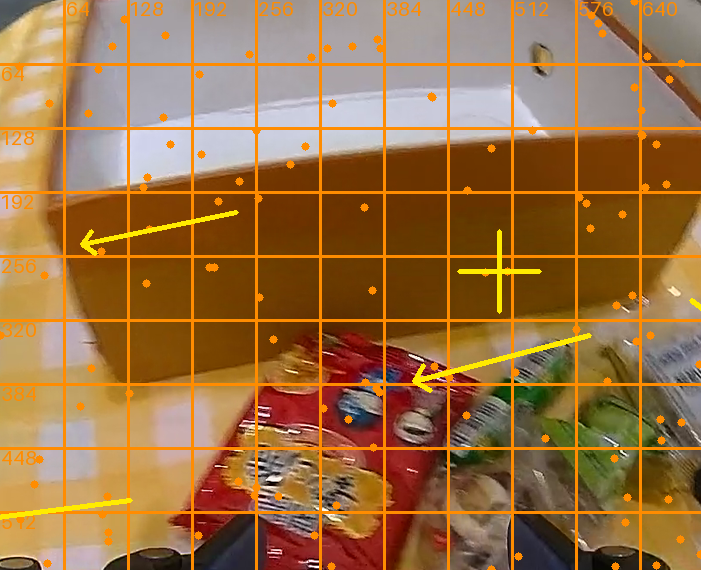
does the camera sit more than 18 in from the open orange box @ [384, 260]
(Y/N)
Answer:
N
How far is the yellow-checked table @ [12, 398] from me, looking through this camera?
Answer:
11.2 in or so.
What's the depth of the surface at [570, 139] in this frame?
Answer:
Maybe 9.5 in.
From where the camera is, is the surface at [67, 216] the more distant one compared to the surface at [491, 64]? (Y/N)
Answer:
N
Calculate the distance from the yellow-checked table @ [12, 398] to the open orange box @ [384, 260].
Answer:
approx 7.5 in
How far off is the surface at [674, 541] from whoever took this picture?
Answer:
That's 9.8 in.
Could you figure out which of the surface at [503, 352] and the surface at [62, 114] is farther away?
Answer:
The surface at [503, 352] is the farther one.
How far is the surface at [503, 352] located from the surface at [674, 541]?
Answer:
Straight line: 4.9 in.
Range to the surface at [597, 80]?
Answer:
Roughly 14.3 in.
